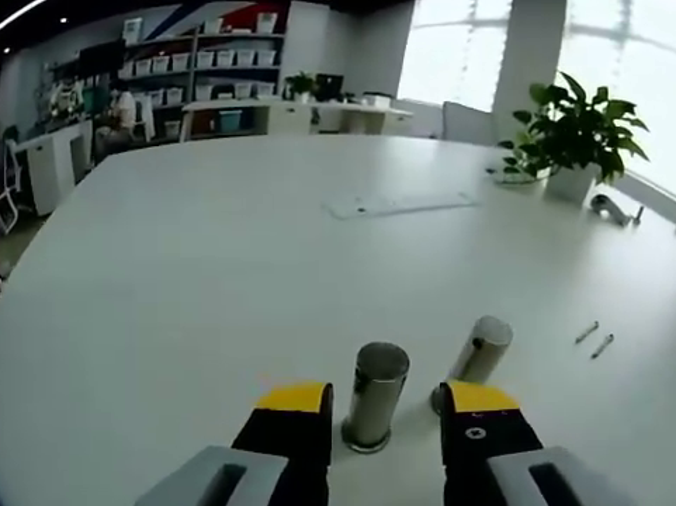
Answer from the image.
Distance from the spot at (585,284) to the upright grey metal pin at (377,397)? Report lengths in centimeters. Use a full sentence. Measured point to point, the upright grey metal pin at (377,397) and the spot at (585,284) are 32.8 centimeters apart.
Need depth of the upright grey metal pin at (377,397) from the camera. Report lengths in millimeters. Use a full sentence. The upright grey metal pin at (377,397) appears at a camera distance of 101 millimeters.
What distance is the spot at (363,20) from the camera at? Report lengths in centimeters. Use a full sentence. The spot at (363,20) lies at roughly 422.0 centimeters from the camera.
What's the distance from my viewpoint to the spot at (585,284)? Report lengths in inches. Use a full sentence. The spot at (585,284) is at a depth of 10.5 inches.
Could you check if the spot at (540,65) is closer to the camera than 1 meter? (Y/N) N
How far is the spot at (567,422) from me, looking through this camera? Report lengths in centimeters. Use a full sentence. The distance from the camera to the spot at (567,422) is 12.5 centimeters.
